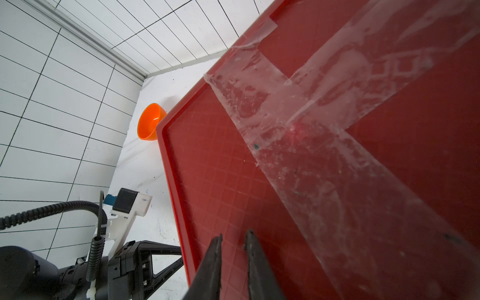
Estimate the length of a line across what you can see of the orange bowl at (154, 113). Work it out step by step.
Physical span ~ 11.0 cm
Opposite edges: (144, 139), (157, 104)
Span in pixels = sqrt((157 - 144)**2 + (139 - 104)**2) = 37 px
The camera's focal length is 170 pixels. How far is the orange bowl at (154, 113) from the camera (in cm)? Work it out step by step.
Depth = focal length * physical span / span in pixels = 170 * 11.0 / 37 = 50.5 cm
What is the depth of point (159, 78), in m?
0.663
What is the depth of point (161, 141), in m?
0.163
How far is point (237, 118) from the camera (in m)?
0.128
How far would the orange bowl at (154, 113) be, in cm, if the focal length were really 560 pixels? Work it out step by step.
Depth = focal length * physical span / span in pixels = 560 * 11.0 / 37 = 166.5 cm
